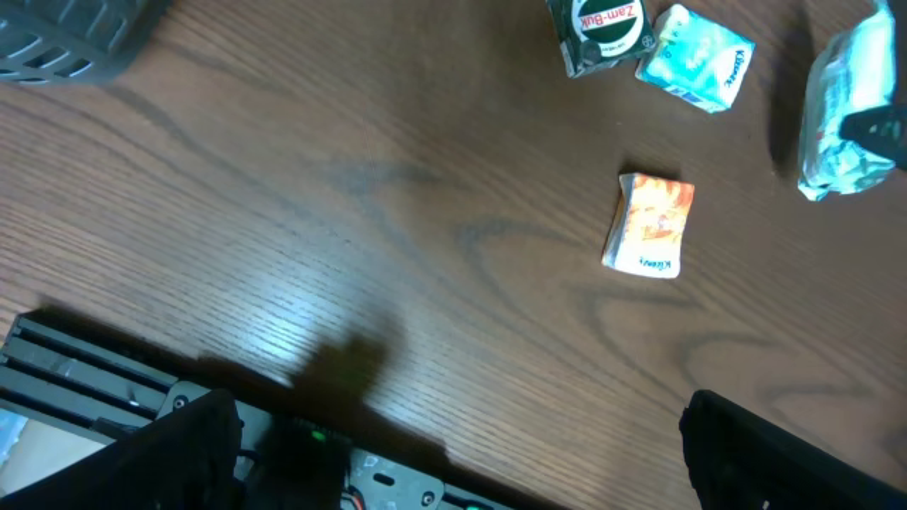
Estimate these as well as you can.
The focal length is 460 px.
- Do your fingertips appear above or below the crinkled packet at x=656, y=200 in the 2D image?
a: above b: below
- b
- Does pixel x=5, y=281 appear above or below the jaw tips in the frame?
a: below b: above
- b
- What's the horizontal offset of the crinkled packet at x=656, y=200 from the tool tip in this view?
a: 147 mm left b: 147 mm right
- b
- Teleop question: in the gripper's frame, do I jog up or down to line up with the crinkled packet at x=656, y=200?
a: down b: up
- a
